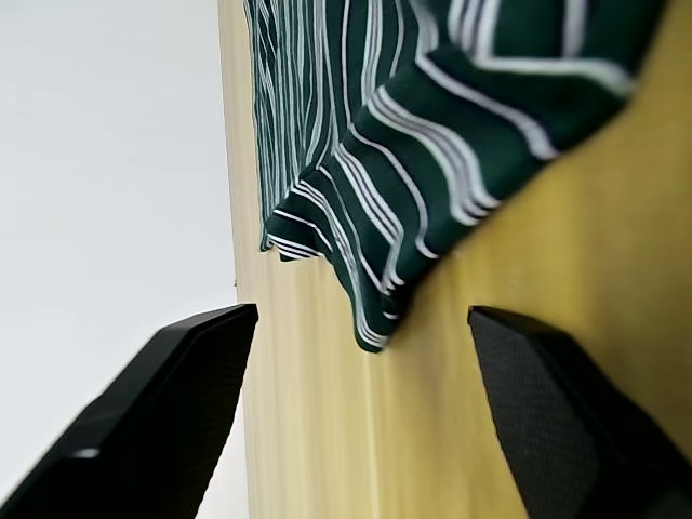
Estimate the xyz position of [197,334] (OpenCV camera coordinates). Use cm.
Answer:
(-3.2, 1.1, 6.8)

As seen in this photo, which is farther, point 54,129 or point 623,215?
point 54,129

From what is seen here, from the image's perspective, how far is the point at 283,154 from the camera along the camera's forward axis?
27.2 cm

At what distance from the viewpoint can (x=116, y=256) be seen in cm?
67.2

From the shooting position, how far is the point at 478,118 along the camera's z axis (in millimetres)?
92

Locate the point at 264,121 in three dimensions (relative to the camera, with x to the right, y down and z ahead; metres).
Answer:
(-0.092, -0.170, 0.348)

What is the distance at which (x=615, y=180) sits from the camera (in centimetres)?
7.2

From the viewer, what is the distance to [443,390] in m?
0.126

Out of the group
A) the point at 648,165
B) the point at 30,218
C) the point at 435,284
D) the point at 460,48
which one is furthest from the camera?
the point at 30,218

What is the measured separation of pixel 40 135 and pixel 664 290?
892mm

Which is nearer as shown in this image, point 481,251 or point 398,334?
point 481,251

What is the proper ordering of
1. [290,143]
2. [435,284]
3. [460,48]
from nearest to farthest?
[460,48] → [435,284] → [290,143]

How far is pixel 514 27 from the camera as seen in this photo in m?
0.077

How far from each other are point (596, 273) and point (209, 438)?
0.094 m

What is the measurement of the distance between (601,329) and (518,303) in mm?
20

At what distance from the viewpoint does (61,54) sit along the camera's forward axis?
61.2cm

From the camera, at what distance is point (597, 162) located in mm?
75

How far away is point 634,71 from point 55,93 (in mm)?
887

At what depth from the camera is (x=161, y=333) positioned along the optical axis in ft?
0.224

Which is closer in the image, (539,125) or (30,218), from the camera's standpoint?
(539,125)

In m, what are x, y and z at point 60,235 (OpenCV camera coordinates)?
(-0.563, -0.089, 0.631)

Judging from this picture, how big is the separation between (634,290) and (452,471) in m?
0.093

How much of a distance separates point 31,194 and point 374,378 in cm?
78.2
